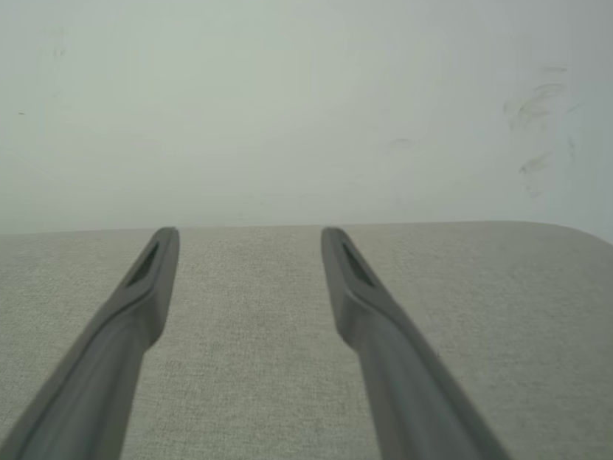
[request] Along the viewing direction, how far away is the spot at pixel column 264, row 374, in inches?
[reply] 10.0 in
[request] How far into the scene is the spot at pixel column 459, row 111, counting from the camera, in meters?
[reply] 0.581 m
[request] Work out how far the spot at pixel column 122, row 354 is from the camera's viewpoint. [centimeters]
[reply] 6.7 cm
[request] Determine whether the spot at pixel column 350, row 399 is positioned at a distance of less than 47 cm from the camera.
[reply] Yes
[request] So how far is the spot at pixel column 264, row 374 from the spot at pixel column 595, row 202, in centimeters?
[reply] 65.2 cm
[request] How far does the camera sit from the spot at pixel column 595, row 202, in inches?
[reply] 25.5 in
